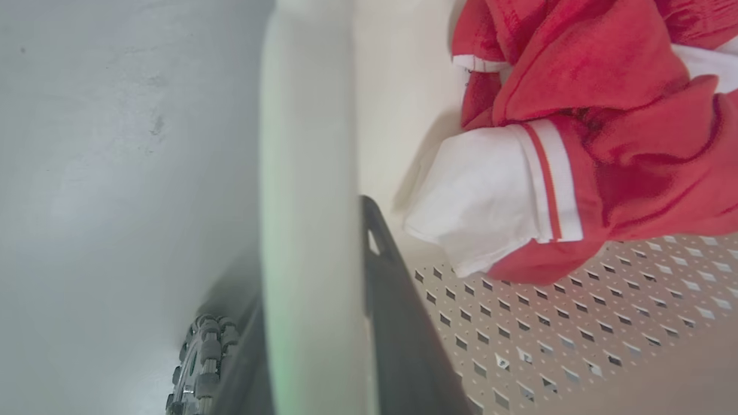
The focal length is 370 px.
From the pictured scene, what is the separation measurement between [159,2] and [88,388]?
47.7 cm

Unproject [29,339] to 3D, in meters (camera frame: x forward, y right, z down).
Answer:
(0.395, -0.386, 0.152)

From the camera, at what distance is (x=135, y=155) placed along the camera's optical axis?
0.323 m

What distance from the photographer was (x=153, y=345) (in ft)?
1.468

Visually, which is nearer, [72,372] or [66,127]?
[66,127]

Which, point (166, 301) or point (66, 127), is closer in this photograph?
point (66, 127)

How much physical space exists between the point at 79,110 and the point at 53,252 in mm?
160

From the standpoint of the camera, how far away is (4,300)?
1.192ft

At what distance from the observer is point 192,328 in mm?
443

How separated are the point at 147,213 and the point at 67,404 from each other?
12.49 inches

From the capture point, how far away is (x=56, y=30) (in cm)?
25.2

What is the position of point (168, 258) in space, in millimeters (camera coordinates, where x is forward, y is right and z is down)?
(393, -218, 56)

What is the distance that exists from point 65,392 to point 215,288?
24.8 cm

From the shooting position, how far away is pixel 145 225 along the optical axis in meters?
0.364

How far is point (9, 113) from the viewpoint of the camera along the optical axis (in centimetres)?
27.7

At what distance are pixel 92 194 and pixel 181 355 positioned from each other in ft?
0.757

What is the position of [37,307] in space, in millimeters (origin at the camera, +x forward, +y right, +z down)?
(378, -359, 110)

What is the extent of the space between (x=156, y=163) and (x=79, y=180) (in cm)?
7.6

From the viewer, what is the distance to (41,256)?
1.150 feet

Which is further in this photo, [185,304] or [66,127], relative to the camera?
[185,304]

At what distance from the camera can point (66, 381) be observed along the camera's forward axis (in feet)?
1.442
